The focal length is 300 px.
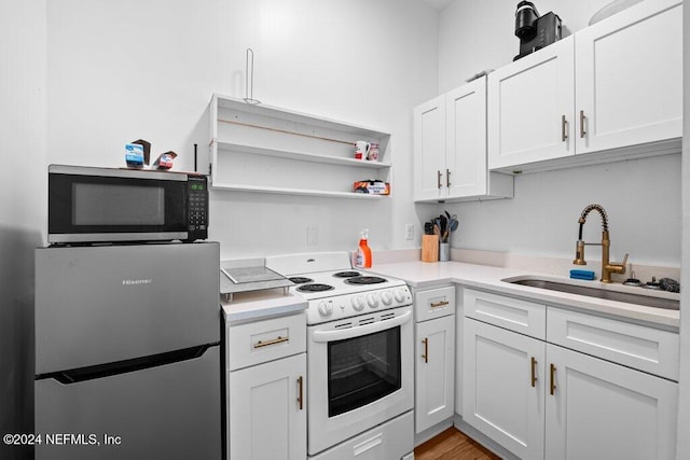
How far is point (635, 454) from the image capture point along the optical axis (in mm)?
1118

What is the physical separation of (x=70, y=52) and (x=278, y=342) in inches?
65.6

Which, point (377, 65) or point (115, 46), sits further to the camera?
point (377, 65)

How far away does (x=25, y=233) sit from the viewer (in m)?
1.14

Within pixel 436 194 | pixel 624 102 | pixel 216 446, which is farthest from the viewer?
pixel 436 194

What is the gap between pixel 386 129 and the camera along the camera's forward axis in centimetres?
233

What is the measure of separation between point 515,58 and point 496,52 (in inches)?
18.2

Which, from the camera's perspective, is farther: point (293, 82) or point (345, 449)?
point (293, 82)

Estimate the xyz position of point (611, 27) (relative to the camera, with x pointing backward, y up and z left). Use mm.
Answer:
(-1394, 954, -1256)

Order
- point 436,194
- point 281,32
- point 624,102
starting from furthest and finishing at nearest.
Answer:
1. point 436,194
2. point 281,32
3. point 624,102

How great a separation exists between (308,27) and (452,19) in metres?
1.36

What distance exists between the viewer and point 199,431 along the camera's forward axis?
3.61 feet

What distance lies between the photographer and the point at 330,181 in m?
2.16

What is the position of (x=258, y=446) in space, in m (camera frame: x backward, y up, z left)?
(-1.20, -0.88, 0.35)

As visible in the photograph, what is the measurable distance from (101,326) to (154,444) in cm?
46

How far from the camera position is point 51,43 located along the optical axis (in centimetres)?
136

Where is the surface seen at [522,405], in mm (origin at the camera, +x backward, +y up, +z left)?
(-1465, -869, -877)

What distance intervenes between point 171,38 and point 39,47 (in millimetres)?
580

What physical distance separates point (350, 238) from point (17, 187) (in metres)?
1.71

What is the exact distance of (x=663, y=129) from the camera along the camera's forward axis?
1256 millimetres

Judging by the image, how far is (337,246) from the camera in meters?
2.18

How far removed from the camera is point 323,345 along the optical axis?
134cm

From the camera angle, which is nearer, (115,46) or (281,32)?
(115,46)
